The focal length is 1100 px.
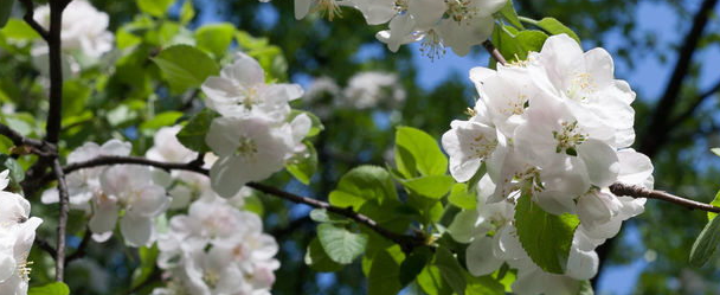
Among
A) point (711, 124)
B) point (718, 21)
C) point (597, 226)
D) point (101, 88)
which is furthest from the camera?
point (711, 124)

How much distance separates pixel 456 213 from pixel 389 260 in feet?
0.59

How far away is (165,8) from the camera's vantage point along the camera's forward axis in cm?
352

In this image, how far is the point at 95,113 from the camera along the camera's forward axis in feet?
10.6

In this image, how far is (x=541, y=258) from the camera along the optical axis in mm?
1528

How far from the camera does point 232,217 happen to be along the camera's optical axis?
2.80 meters

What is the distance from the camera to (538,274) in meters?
1.92

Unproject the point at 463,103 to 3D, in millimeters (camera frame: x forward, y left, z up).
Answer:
(8013, -760, 320)

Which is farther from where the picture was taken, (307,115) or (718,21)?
(718,21)

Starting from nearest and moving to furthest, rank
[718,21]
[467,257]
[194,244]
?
[467,257], [194,244], [718,21]

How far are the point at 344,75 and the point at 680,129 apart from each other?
2.57 m

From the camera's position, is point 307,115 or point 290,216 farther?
point 290,216

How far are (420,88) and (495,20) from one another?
6991 mm

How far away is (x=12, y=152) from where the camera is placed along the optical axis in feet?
7.01

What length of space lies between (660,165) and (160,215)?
614cm

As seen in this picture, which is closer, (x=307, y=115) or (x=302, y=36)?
(x=307, y=115)

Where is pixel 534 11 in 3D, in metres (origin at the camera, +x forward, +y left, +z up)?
(6.50, -1.04, 0.81)

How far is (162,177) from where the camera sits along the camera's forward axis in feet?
9.21

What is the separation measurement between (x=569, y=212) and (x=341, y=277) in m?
7.12

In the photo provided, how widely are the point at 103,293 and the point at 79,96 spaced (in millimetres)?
3581

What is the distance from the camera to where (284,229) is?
4057mm

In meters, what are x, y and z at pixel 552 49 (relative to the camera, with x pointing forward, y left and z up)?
(1.48, -0.26, 0.13)

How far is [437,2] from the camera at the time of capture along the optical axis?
1.77 metres
